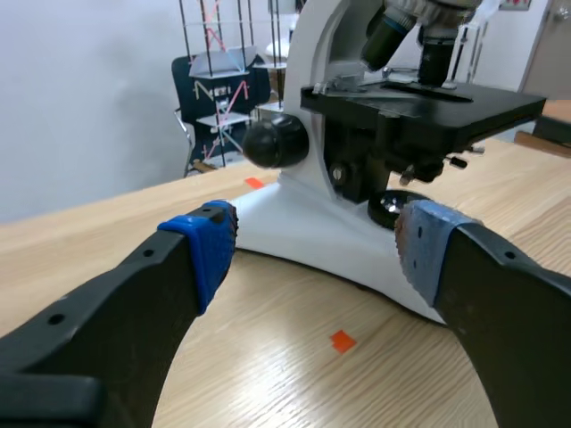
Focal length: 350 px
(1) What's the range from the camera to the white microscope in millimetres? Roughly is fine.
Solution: 325 millimeters
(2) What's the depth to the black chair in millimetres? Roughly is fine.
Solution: 1233 millimeters
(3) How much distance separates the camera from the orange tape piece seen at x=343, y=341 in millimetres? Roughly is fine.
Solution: 297 millimeters
